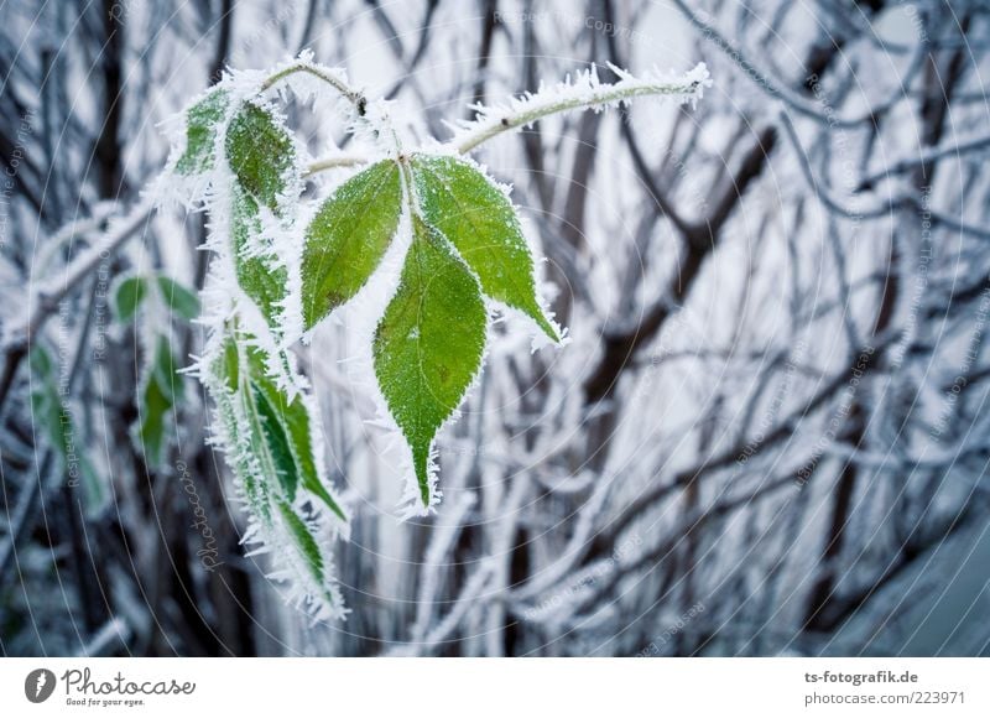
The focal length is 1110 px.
Input: What is the true length of the green leaf at pixel (428, 343), not its size in pixels? (Unit: millimeters)
Output: 63 millimeters.
Input: What gripper opening do I need for the green leaf at pixel (428, 343)? (Unit: millimeters)
Output: Maybe 25 millimeters.
